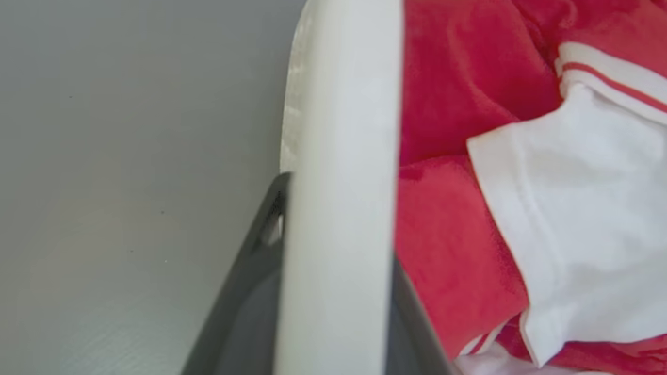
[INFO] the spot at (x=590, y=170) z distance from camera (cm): 17.6
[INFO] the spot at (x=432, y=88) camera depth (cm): 16.4
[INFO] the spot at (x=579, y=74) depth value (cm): 16.6
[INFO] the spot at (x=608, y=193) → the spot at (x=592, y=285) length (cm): 3.6
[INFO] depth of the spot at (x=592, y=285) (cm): 18.6
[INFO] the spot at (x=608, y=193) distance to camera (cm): 18.0
